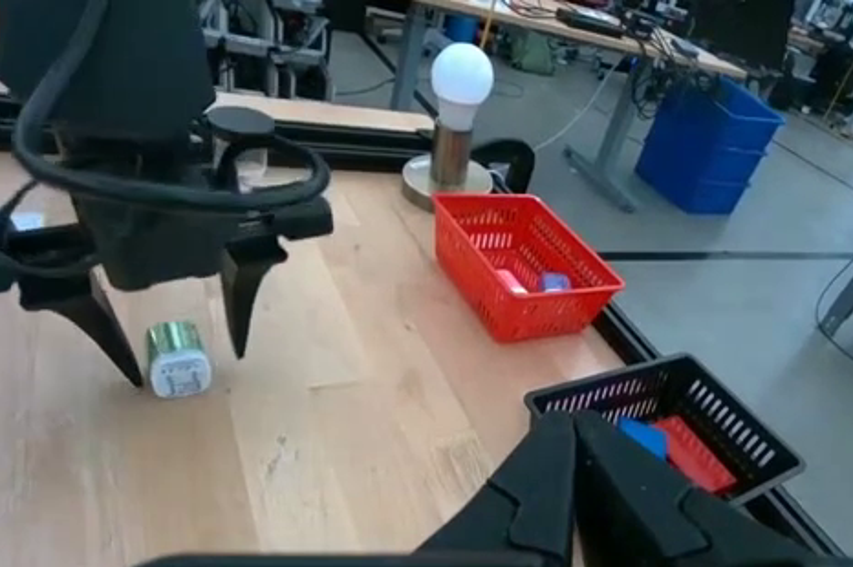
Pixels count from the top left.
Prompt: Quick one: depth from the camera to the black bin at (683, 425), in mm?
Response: 432 millimetres.

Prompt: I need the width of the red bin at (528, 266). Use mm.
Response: 171 millimetres.

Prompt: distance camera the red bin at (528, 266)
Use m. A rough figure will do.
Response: 0.57 metres.

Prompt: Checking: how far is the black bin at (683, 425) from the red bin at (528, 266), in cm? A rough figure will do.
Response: 22 centimetres.

